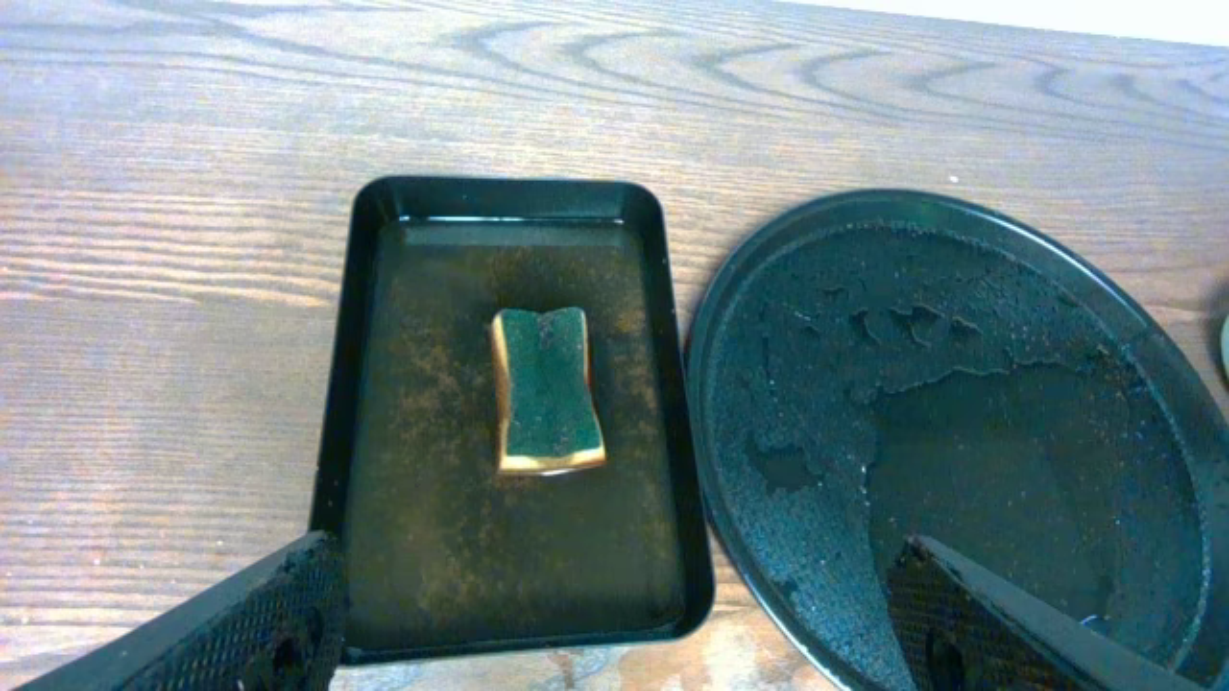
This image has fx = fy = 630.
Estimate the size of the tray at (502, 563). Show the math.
Actual size ~ 26.7 cm
Opposite edges: (482, 180), (519, 647)
Size in the image = sqrt((519 - 482)**2 + (647 - 180)**2) = 468 px
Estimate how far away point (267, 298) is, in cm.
37.1
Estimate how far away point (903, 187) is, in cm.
48.3
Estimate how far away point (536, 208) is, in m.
0.409
